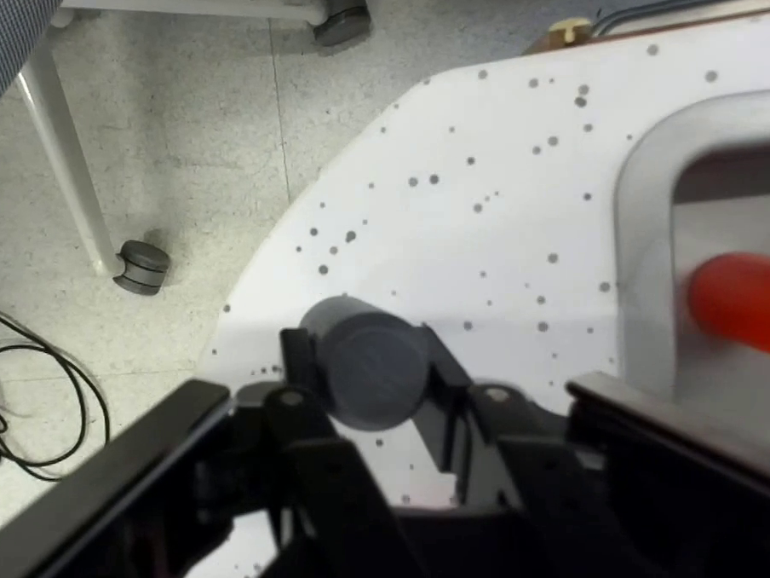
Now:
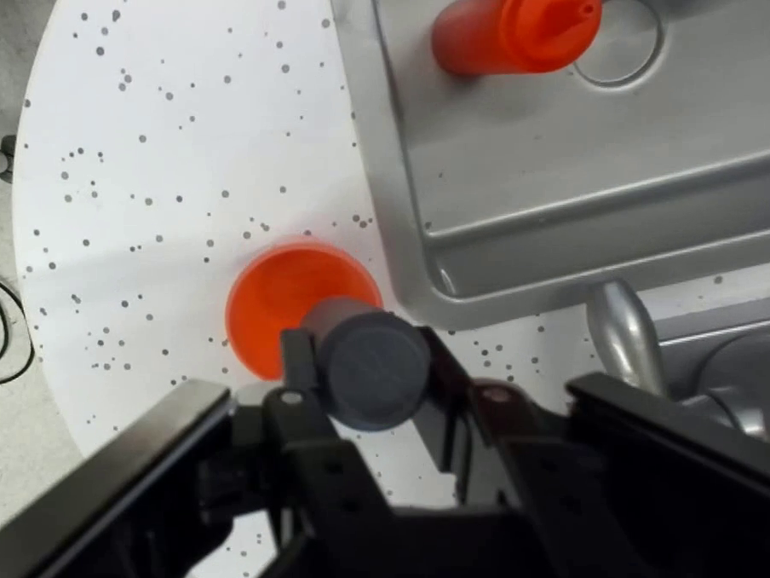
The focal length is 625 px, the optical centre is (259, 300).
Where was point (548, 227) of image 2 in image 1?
out of view
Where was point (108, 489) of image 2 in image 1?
on the gripper
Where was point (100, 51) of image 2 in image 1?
[323, 277]
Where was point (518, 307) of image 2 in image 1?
out of view
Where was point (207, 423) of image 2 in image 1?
on the gripper
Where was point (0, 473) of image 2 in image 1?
hidden
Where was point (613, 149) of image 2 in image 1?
out of view
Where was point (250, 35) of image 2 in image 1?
[511, 294]
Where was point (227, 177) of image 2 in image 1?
hidden
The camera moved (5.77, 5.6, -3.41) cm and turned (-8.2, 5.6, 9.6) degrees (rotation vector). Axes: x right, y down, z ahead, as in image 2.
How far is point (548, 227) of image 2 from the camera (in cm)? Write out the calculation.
In image 1: out of view, so can't triangulate
Estimated depth ≈ 28.2 cm
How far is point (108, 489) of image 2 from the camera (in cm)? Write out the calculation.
In image 1: it moves with the camera, so can't triangulate
Estimated depth ≈ 9.7 cm
